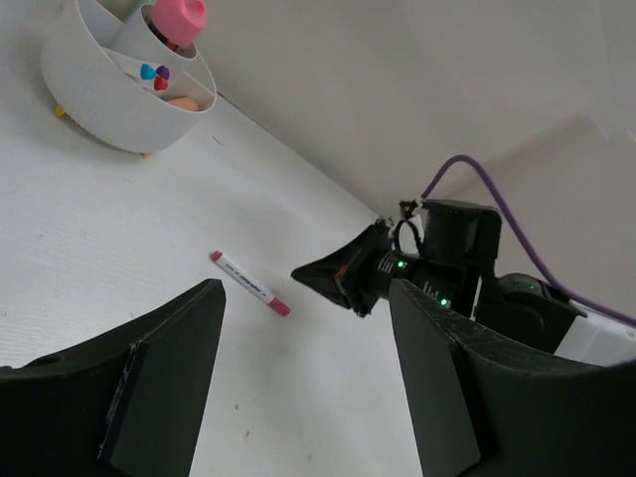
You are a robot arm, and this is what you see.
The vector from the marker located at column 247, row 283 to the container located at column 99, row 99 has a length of 24.0 cm.
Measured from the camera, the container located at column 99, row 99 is 35.0 cm away.
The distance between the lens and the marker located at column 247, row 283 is 46.4 cm.
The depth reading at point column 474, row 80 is 73.1 cm.
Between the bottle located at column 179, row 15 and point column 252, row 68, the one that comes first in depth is the bottle located at column 179, row 15.
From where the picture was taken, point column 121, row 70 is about 33.1 cm away.
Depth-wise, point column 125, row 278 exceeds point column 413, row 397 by 23.0 cm.
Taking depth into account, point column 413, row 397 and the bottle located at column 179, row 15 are 37.1 cm apart.
